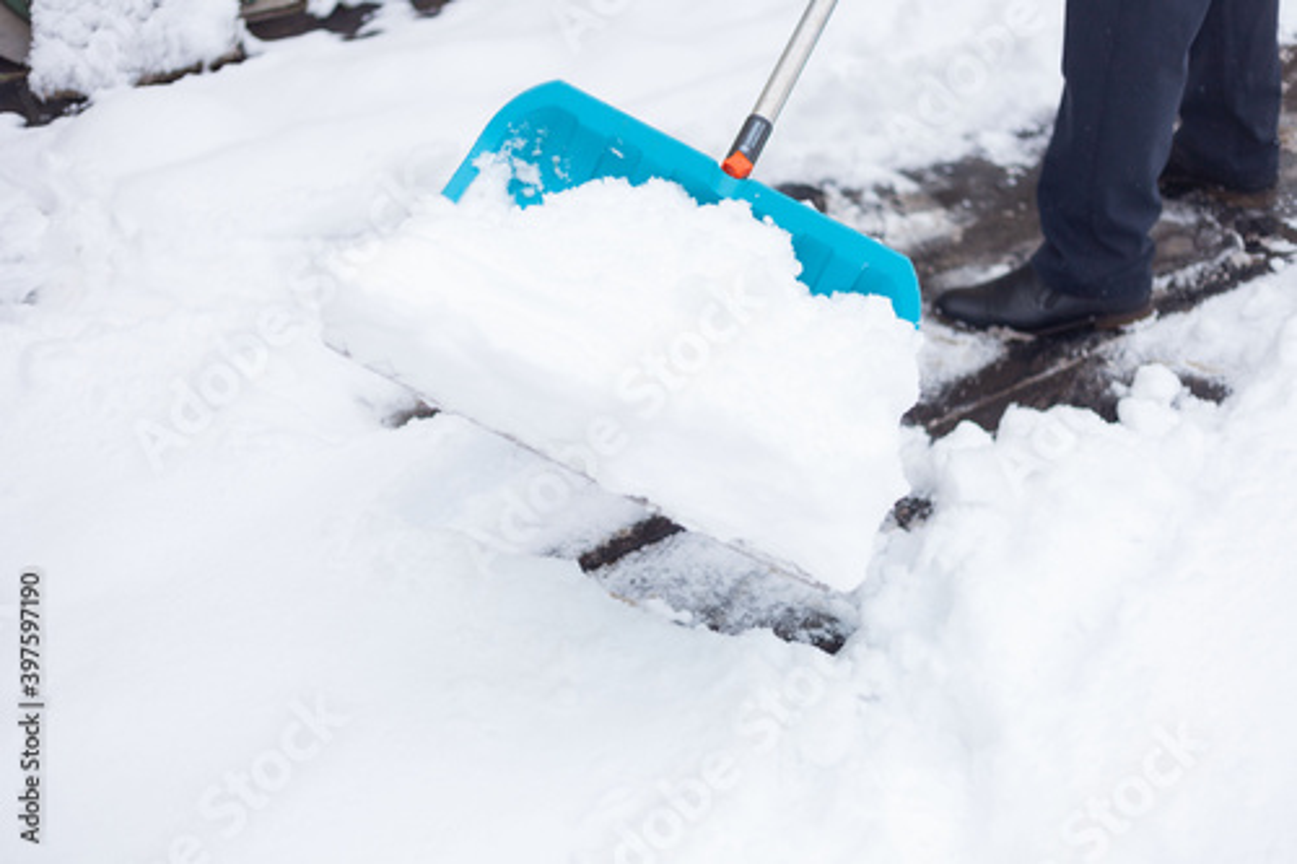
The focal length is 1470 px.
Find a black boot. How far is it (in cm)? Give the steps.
Pixel: (1036, 307)
Edges: (937, 299), (1147, 312)
Span in pixels = sqrt((1147 - 937)^2 + (312 - 299)^2) = 210 px
Physical span ≈ 26.9 cm
Distance from the camera = focal length * physical span / span in pixels = 1470 * 26.9 / 210 = 188.3 cm
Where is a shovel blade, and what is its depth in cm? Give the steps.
Pixel: (647, 154)
Edges: (496, 118), (916, 284)
Span in pixels = sqrt((916 - 496)^2 + (284 - 118)^2) = 452 px
Physical span ≈ 47.1 cm
Distance from the camera = focal length * physical span / span in pixels = 1470 * 47.1 / 452 = 153.2 cm
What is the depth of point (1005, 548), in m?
1.585
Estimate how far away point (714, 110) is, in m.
2.115
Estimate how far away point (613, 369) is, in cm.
136.2
